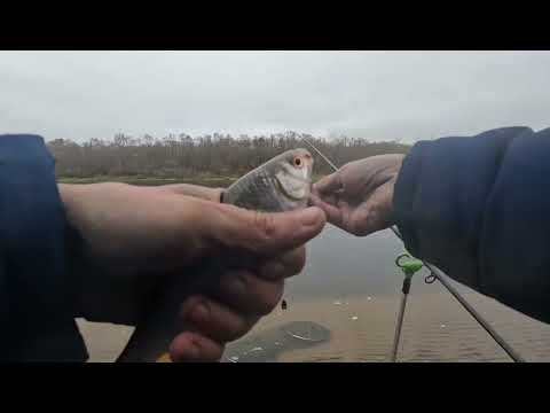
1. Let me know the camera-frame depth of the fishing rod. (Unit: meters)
approximately 1.6 m
